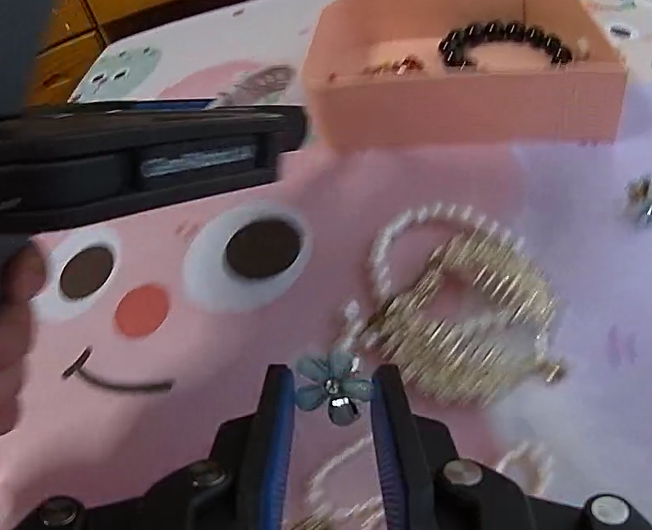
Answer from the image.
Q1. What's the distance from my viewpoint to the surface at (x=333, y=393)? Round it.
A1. 12 cm.

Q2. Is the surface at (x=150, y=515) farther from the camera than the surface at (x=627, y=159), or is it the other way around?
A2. The surface at (x=627, y=159) is more distant.

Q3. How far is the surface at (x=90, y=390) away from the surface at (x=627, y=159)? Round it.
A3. I'd say 30 cm.

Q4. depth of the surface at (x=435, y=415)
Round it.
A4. Estimated at 18 cm.

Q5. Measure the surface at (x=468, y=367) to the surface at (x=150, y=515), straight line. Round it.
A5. My estimate is 14 cm.

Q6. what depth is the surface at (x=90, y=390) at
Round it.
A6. Somewhere near 22 cm.

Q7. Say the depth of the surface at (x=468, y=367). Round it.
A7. Close to 18 cm.

